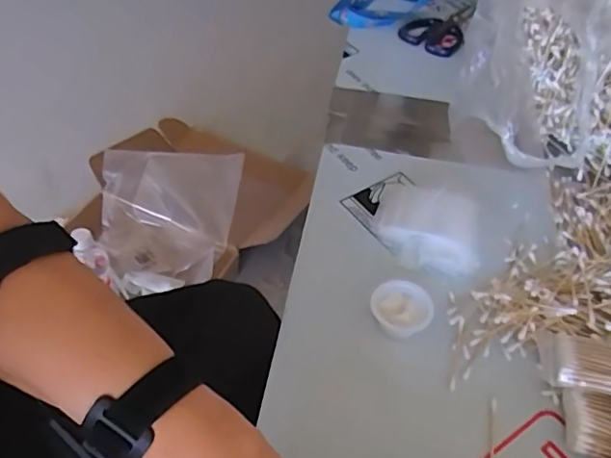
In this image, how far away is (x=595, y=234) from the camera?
57.4cm

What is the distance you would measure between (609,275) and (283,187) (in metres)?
0.833

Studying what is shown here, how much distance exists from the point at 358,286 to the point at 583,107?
0.303 meters

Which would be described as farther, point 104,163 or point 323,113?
point 323,113

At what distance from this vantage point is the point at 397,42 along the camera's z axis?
84.5 centimetres

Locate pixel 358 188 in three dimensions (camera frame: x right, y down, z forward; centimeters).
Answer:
(5.9, -4.6, 62.3)

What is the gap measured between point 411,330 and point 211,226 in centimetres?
63.4

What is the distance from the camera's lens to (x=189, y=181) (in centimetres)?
106.5

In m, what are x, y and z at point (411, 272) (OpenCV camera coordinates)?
(0.105, 0.043, 0.552)

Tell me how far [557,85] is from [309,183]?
718 mm

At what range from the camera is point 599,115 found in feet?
1.929

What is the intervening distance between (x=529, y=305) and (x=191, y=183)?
2.343 ft

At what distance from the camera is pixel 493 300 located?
1.711 ft

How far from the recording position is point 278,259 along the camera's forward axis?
3.654 ft

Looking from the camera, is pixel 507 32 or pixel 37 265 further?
pixel 507 32

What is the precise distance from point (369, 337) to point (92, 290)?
28.2 cm

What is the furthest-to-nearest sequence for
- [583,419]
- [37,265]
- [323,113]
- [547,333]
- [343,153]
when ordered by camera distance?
[323,113]
[343,153]
[547,333]
[583,419]
[37,265]

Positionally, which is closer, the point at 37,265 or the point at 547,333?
the point at 37,265

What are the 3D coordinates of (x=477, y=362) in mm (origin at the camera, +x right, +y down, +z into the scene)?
(149, 116, 485)

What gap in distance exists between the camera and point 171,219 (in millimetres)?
1073

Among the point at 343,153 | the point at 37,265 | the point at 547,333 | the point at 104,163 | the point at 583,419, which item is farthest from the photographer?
the point at 104,163

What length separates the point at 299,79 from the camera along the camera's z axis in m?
1.308

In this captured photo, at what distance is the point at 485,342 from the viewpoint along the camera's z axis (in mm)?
496
